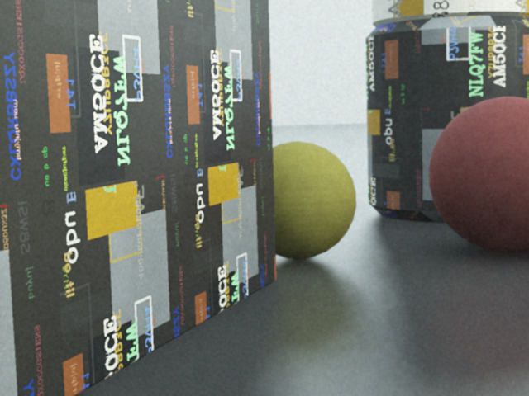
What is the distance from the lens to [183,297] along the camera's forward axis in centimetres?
21.0

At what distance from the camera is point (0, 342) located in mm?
144

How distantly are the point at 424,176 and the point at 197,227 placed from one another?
0.196 meters

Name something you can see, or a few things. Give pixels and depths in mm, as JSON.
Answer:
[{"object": "jar", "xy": [433, 87], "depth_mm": 383}]

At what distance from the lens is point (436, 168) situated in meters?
0.305

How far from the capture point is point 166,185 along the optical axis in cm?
20.0

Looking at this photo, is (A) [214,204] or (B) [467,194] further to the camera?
(B) [467,194]

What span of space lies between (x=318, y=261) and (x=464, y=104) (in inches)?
4.80

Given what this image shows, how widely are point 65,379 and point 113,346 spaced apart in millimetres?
18

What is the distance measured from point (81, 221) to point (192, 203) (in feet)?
0.164

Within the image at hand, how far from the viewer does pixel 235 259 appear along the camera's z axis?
0.787 feet

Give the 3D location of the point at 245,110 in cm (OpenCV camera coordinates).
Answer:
(-0.5, -2.5, 24.6)

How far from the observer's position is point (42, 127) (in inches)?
6.10

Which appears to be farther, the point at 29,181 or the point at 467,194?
the point at 467,194

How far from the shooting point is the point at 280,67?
2593mm

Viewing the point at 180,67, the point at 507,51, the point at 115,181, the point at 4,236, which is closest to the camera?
the point at 4,236

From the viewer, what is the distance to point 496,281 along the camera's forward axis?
0.860 feet

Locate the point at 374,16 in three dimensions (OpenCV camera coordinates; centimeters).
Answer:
(5.4, -8.9, 41.3)
